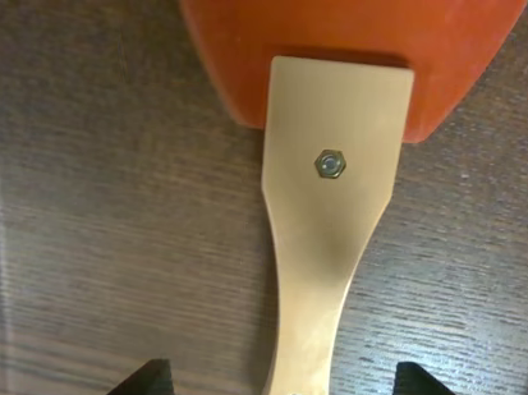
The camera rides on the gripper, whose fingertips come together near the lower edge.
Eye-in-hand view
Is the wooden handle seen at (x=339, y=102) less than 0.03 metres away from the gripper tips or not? No
